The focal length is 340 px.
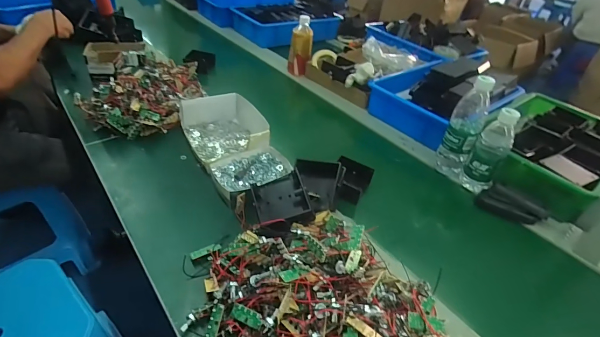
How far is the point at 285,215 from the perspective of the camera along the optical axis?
591 mm

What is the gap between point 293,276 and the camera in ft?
1.485

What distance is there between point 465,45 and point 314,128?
66.1 cm

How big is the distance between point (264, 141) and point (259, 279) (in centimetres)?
33.4

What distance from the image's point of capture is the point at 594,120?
0.929 metres

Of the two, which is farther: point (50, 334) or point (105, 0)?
point (105, 0)

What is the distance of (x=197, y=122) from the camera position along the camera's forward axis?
83.4 centimetres

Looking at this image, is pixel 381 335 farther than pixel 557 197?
No

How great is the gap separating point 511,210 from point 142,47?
3.855ft

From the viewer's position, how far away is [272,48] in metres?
1.370

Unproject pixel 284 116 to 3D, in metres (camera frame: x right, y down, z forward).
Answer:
(-0.064, -0.216, 1.392)

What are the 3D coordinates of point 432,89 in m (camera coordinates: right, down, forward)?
(0.395, -0.237, 1.027)

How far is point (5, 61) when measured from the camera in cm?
76.3

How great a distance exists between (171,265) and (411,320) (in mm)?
359

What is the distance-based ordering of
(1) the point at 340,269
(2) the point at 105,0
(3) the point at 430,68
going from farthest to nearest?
(3) the point at 430,68
(2) the point at 105,0
(1) the point at 340,269

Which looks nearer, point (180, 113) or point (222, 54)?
point (180, 113)

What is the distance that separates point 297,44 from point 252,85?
1.508 ft

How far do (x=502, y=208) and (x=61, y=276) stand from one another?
38.37 inches

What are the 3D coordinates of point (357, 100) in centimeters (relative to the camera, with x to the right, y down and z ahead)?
(17.3, -20.5, 102.4)

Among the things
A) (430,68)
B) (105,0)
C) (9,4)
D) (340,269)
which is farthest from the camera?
(9,4)

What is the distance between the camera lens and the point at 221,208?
652mm

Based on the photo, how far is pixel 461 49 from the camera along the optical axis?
1.283 m

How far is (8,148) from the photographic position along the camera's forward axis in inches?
38.10
